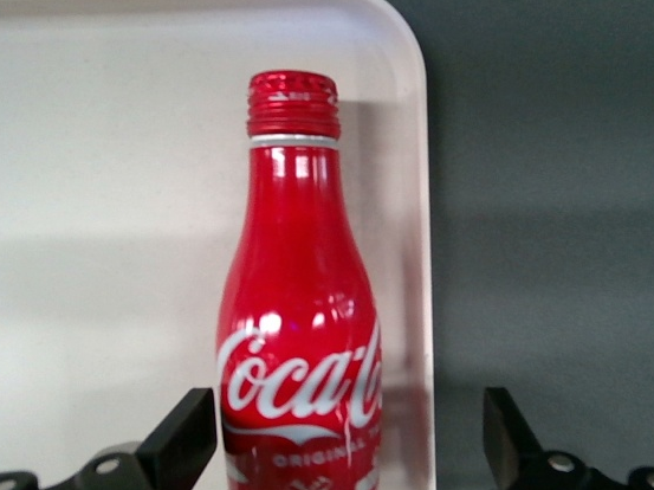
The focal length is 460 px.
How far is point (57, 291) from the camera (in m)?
0.176
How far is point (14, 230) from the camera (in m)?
0.174
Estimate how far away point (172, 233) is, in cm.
17.5
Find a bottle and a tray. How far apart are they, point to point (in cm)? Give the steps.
Bottle: at (298, 345), depth ≈ 12.6 cm
Tray: at (120, 82), depth ≈ 17.0 cm
Gap across the image ≈ 11.6 cm
Depth gap = 17.0 - 12.6 = 4.4 cm
Total distance = sqrt(gap across the image^2 + depth gap^2) = sqrt(11.6^2 + 4.4^2) = 12.4 cm
